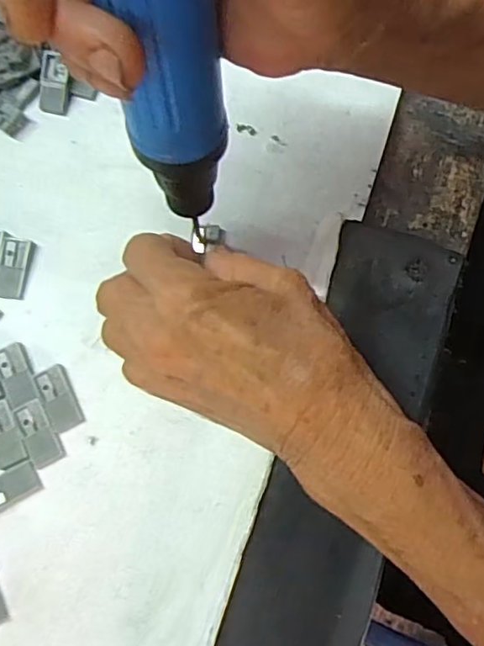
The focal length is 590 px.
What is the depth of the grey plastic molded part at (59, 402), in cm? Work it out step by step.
Edge pixels: (47, 369), (70, 429)
Actual size ≈ 2.8 cm
Apparent size = √((70 − 47)² + (429 − 369)²) = 64 px
Depth = focal length × actual size / apparent size = 590 × 2.8 / 64 = 25.8 cm
